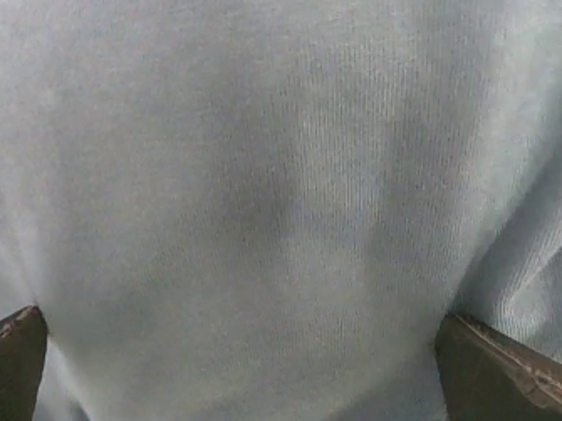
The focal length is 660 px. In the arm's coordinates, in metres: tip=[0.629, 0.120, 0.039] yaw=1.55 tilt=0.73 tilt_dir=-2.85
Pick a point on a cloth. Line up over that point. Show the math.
Cloth: at (296, 109)
Spot straight below the gripper: (246, 320)
Offset right in the picture ≈ 0.013 m
Offset up in the picture ≈ 0.046 m
Picture right, in the arm's axes = (cos(yaw), sin(yaw)) = (cos(1.55), sin(1.55)) = (0.021, 1.000)
Picture up, in the arm's axes = (-sin(yaw), cos(yaw)) = (-1.000, 0.021)
Move = offset right × picture right + offset up × picture up = 0.013 × (0.021, 1.000) + 0.046 × (-1.000, 0.021) = (-0.046, 0.014) m
Goal = tip + move = (0.629, 0.120) + (-0.046, 0.014) = (0.583, 0.134) m
Length of the move = √((-0.046)² + 0.014²) = 0.048 m
Lined up already (within 0.02 m)? 0.048 ≥ 0.02, so no
